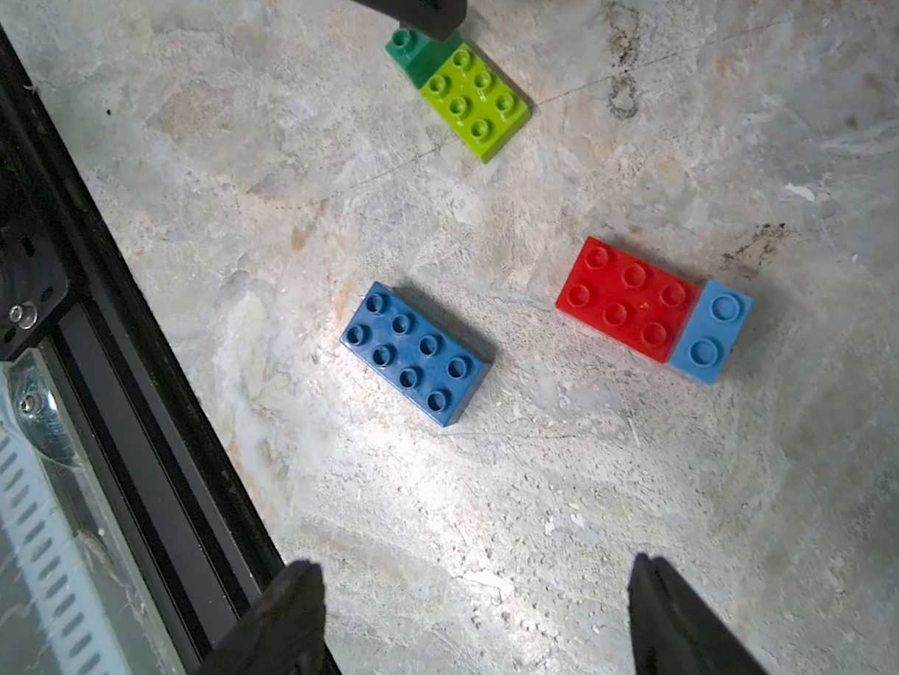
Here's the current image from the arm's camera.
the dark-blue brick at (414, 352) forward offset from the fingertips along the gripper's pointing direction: 5 inches
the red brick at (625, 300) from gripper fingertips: 5 inches
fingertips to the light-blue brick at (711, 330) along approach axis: 3 inches
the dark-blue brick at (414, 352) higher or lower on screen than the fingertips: Higher
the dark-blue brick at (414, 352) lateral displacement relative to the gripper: Left by 1 inch
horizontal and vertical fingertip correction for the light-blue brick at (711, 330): Right by 3 inches / up by 0 inches
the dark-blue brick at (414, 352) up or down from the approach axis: Down
